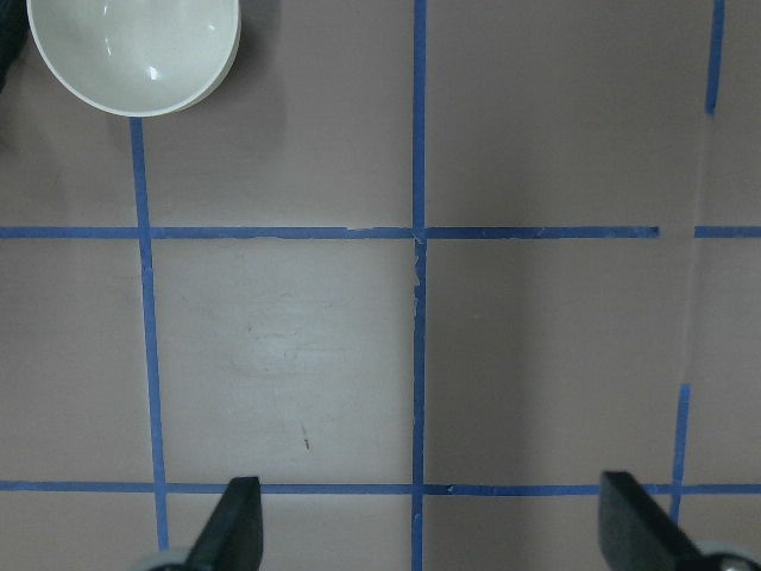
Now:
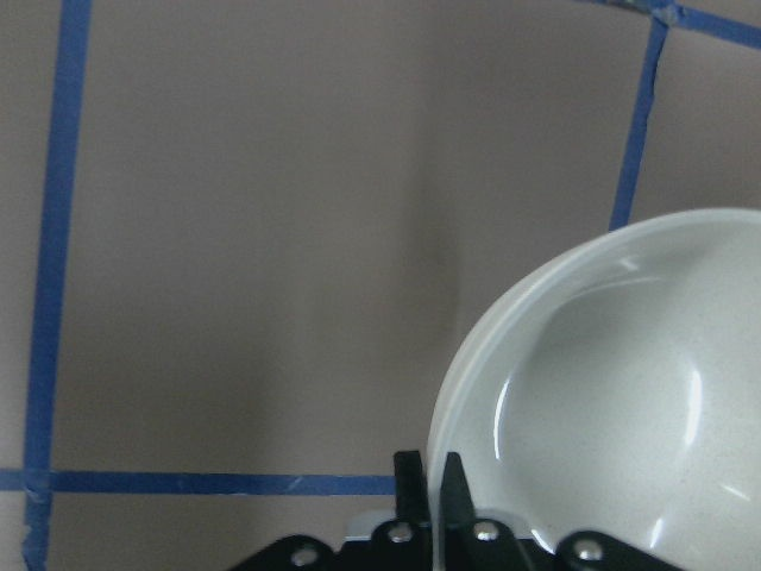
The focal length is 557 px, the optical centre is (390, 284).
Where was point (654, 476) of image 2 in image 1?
out of view
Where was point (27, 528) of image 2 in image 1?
[417, 251]
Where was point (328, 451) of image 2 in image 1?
[570, 205]
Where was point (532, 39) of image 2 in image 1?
out of view
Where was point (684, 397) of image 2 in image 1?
out of view
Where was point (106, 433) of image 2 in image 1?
[453, 197]
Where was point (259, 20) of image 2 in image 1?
out of view
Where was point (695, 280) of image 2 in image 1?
out of view
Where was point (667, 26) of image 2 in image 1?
out of view
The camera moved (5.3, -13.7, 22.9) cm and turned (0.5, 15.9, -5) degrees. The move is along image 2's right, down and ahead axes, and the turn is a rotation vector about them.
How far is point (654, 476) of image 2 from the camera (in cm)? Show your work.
Match in image 1: out of view, so can't triangulate
Estimated depth ≈ 20.0 cm
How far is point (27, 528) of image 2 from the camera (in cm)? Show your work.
Match in image 1: (417, 251)
Lens distortion: small
Without the rotation = (417, 251) rotated by (-0.5, -15.9, 5) degrees = (263, 251)
Parallax in y = 251 - 528 = -277 px
Pixels from centre = 251 - 284 = -33 px
Depth = (focal length · move down - pixels from centre · move ahead) / parallax = (557 · (-13.7) - (-33) · 22.9) / (-277) = (-7630.9 - (-755.7)) / (-277) = -6875.2 / (-277) = 24.8 cm
